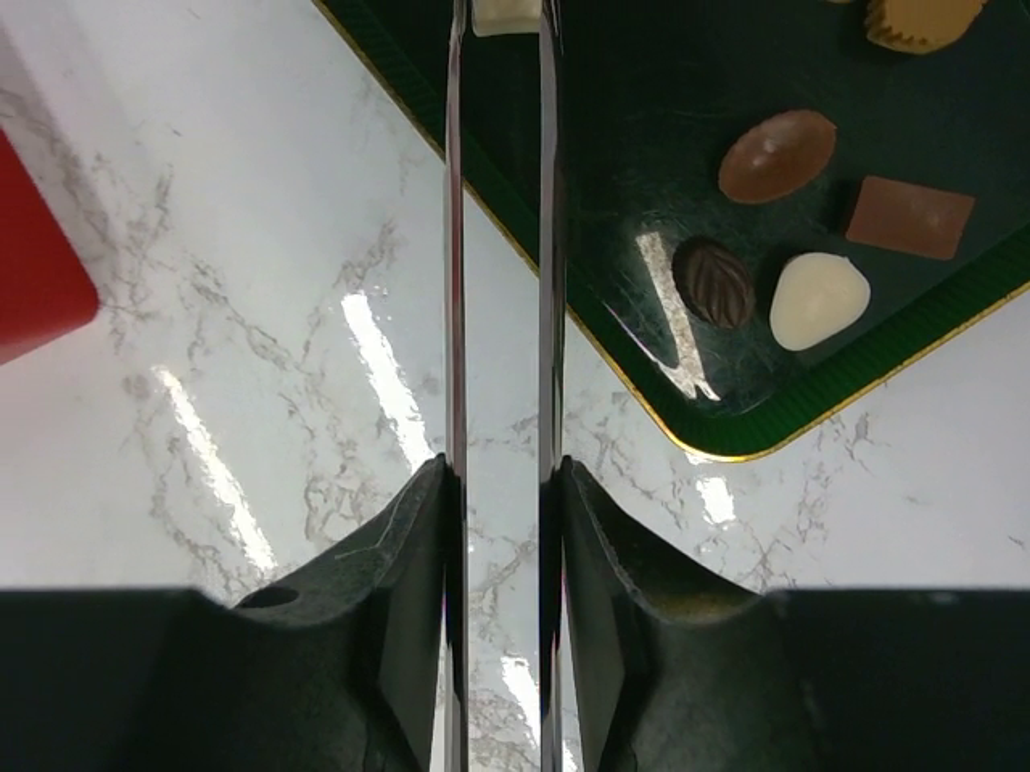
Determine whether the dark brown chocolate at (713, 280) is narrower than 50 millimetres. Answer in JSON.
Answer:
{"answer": true}
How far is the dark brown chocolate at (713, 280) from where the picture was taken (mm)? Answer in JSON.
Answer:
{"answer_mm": 219}
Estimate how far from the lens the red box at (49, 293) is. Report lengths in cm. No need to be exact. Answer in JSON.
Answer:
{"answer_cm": 24}
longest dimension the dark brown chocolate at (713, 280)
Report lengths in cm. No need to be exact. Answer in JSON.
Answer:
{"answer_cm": 3}
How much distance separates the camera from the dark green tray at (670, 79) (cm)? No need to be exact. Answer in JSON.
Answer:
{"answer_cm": 22}
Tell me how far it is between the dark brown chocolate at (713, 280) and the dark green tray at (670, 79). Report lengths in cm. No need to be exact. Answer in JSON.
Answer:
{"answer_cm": 7}
